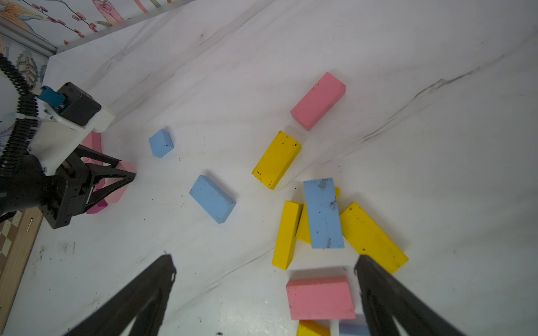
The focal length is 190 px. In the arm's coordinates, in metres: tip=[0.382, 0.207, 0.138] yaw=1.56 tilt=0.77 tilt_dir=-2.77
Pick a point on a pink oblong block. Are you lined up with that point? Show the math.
Pink oblong block: pixel (320, 296)
Where the gripper would land if lowered vertically: (299, 239)
Offset right in the image: about 0.018 m
Offset up in the image: about -0.048 m
Image right, in the arm's axes = (cos(yaw), sin(yaw)) = (cos(1.56), sin(1.56)) = (0.011, 1.000)
Image up, in the arm's axes = (-sin(yaw), cos(yaw)) = (-1.000, 0.011)
Move = offset right * image right + offset up * image up = 0.018 * (0.011, 1.000) + (-0.048) * (-1.000, 0.011) = (0.048, 0.017) m
New position = tip + move = (0.382, 0.207) + (0.048, 0.017) = (0.430, 0.224) m
Distance to move = sqrt(0.048^2 + 0.017^2) = 0.051 m
Lined up (within 0.02 m)? 0.051 >= 0.02, so no
